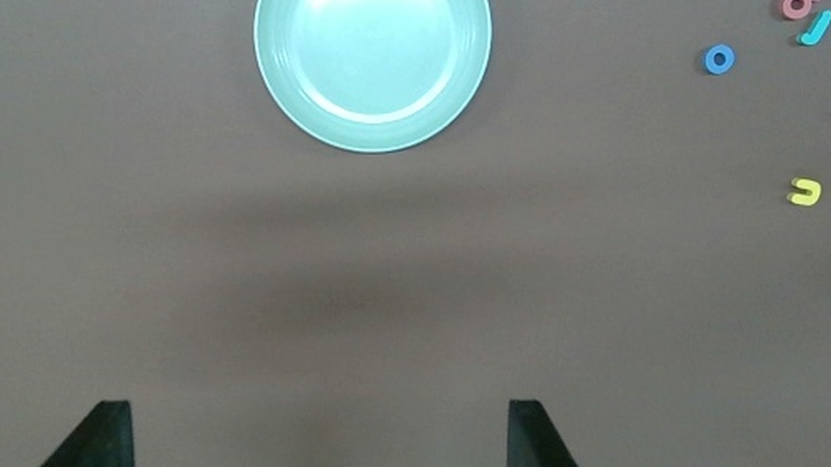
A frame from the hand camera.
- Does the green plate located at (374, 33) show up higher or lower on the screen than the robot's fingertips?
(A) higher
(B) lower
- A
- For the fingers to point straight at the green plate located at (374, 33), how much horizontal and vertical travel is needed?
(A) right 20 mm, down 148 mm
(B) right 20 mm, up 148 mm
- B
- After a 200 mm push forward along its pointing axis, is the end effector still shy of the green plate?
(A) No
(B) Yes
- B
